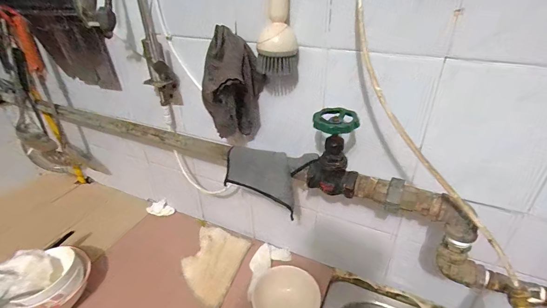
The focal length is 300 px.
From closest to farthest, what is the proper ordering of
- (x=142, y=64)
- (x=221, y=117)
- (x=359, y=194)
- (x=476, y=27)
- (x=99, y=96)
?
(x=476, y=27) → (x=359, y=194) → (x=221, y=117) → (x=142, y=64) → (x=99, y=96)

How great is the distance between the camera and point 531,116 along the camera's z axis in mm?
356

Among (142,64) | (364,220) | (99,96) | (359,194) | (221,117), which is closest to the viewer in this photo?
(359,194)

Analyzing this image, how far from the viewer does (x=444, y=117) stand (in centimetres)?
40.2

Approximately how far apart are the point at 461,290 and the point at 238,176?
18.42 inches

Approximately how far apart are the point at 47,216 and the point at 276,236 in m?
0.66

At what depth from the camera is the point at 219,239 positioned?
0.72 meters

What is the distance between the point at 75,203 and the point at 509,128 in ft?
3.40

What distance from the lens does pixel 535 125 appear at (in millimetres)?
359

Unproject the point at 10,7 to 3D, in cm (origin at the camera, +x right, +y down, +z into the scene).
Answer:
(-53.1, -29.6, 60.3)

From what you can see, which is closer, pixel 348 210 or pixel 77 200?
pixel 348 210

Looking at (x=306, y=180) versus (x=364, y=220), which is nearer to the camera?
(x=306, y=180)

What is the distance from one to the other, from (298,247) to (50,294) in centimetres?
47.5

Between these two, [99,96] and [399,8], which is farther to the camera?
[99,96]

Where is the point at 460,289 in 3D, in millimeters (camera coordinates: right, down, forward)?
(351, 255, 561)

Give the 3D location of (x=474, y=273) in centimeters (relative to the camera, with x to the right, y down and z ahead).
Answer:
(26.8, 16.0, 39.9)

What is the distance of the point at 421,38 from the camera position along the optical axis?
36.8 centimetres

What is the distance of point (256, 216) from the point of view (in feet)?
2.27

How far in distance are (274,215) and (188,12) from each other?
1.442 ft

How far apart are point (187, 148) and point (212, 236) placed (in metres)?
0.26

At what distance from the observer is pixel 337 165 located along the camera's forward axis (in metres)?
0.42

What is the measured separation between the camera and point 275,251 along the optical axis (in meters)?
0.68

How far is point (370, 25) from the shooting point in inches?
14.95
